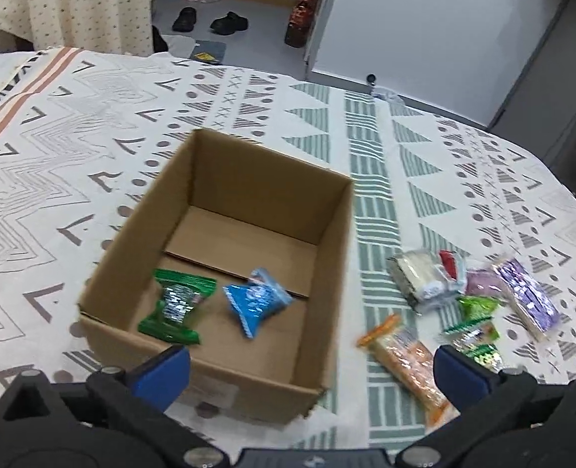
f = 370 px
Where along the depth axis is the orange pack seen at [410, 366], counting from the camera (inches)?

The picture puts the orange pack seen at [410, 366] at a depth of 11.5 in.

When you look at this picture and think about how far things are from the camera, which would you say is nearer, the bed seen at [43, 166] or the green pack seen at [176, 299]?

In the depth comparison of the bed seen at [43, 166] and the green pack seen at [176, 299], the closer one is the green pack.

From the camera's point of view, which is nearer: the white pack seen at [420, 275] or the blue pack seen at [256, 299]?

Weighing the white pack seen at [420, 275] against the blue pack seen at [256, 299] for camera distance, the nearer is the blue pack.

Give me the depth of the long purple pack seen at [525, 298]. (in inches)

From the look of it, the long purple pack seen at [525, 298] is 15.0 in from the camera.

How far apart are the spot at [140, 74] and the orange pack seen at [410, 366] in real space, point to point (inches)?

The real-world distance between the spot at [140, 74] and the orange pack seen at [410, 366] is approximately 23.4 in.

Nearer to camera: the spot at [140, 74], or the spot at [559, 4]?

Of the spot at [140, 74] and the spot at [559, 4], the lower depth value goes to the spot at [140, 74].

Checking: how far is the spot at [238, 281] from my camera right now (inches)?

From the viewpoint of this photo, the spot at [238, 281] is 13.2 in away.

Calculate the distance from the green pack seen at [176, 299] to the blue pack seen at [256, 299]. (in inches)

Measured in 3D, the distance from the green pack seen at [176, 299] to the blue pack seen at [256, 299] is 2.5 in.

